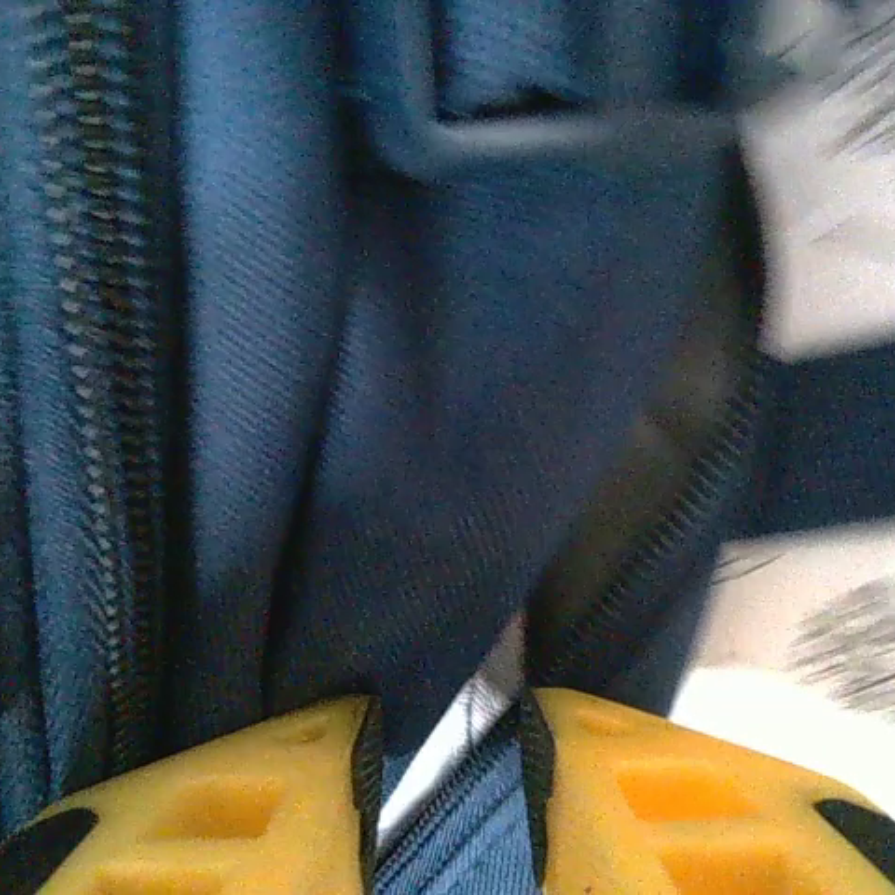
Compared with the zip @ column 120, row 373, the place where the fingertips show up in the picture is lower.
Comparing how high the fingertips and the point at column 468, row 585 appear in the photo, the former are lower.
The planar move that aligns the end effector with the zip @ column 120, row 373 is 0.034 metres to the left and 0.047 metres up.
